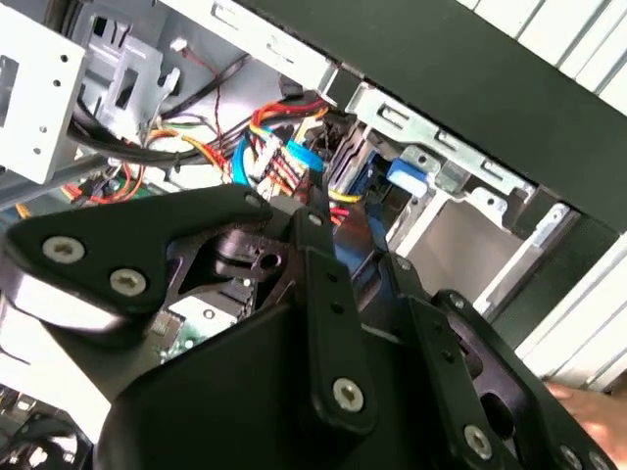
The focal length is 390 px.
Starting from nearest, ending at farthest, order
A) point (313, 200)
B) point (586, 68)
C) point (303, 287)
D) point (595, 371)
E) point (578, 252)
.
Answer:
point (303, 287) < point (313, 200) < point (578, 252) < point (586, 68) < point (595, 371)

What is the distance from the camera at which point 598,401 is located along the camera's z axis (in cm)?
35.9

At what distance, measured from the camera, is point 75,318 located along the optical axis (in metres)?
0.064

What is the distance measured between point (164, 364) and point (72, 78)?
0.452 ft

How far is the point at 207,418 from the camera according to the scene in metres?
0.058

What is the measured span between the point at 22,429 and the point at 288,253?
0.363m

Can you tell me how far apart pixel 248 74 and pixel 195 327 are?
23.0cm

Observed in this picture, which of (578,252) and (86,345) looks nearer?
(86,345)

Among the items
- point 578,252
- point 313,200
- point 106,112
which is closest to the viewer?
point 313,200

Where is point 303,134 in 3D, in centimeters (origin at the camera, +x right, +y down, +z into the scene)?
(-0.7, -7.5, 29.3)

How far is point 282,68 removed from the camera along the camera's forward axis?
14.2cm

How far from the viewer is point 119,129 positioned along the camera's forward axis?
0.258 metres

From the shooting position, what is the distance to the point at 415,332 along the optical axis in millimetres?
89

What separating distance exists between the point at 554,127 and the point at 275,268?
0.115 m

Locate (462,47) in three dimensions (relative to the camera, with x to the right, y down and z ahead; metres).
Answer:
(0.052, -0.064, 0.133)

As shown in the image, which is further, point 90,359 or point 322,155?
point 322,155

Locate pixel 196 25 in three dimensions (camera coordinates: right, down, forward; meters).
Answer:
(-0.085, -0.153, 0.284)

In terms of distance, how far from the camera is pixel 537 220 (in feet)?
0.522

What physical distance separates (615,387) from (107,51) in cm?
56.3

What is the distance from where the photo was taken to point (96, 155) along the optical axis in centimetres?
27.9

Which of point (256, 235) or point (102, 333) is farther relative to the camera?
point (256, 235)

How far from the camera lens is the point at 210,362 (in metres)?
0.066

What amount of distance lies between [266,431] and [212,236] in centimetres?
5.0
